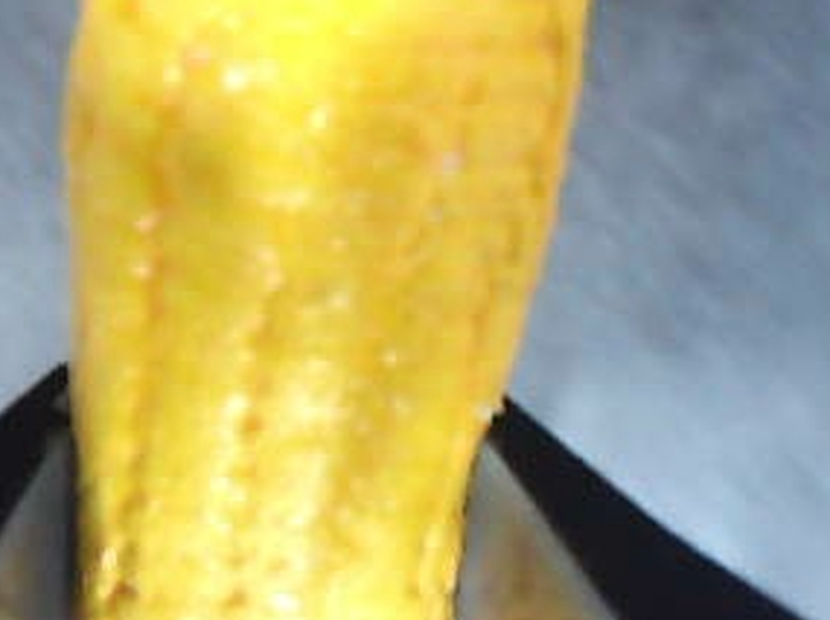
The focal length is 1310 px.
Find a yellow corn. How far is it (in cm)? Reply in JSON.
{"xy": [324, 71], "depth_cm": 9.2}
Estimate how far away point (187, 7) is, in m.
0.093
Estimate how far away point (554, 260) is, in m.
0.139
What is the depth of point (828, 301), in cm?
13.8
